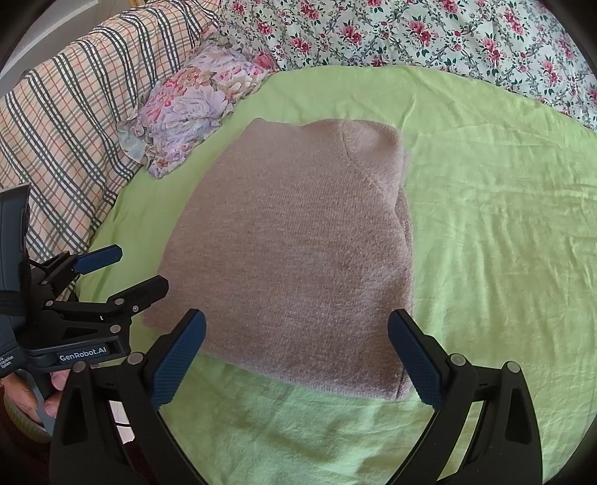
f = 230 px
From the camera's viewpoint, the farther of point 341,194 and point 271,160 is point 271,160.
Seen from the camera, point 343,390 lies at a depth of 12.3 cm.
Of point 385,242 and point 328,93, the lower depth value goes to point 385,242.
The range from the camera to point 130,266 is 29.2 cm.
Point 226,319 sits 16.6 cm from the camera.
